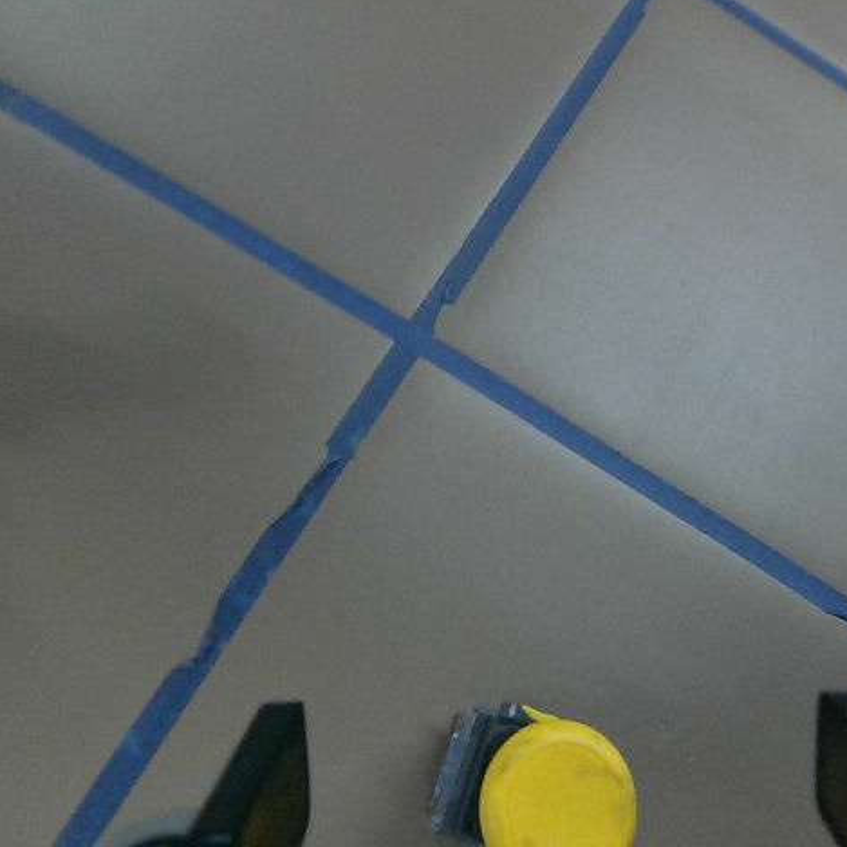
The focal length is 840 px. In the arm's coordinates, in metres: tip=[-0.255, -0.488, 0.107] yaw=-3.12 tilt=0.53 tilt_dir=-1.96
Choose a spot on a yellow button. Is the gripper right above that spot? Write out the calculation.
Yellow button: pixel (558, 784)
Going straight down, the gripper lands at: (458, 735)
Offset right in the image ≈ 0.016 m
Offset up in the image ≈ -0.012 m
Image right, in the arm's axes = (cos(yaw), sin(yaw)) = (cos(-3.12), sin(-3.12)) = (-1.000, -0.022)
Image up, in the arm's axes = (-sin(yaw), cos(yaw)) = (0.022, -1.000)
Move = offset right · image right + offset up · image up = 0.016 · (-1.000, -0.022) + (-0.012) · (0.022, -1.000) = (-0.016, 0.012) m
New position = tip + move = (-0.255, -0.488) + (-0.016, 0.012) = (-0.271, -0.476) m
Distance to move = √((-0.016)² + 0.012²) = 0.02000 m
Lined up (within 0.02 m)? 0.02000 ≥ 0.02, so no
